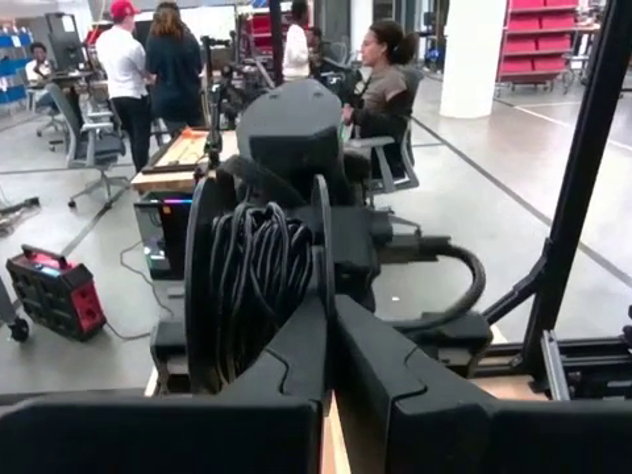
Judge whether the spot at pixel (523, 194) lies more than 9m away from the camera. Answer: no
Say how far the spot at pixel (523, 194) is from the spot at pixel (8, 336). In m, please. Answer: 3.74m
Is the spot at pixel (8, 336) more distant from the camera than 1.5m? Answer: yes
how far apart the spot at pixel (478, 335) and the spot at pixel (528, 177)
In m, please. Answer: 4.15m
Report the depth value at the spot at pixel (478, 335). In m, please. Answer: 0.23m
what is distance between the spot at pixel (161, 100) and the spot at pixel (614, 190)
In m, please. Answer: 3.70m
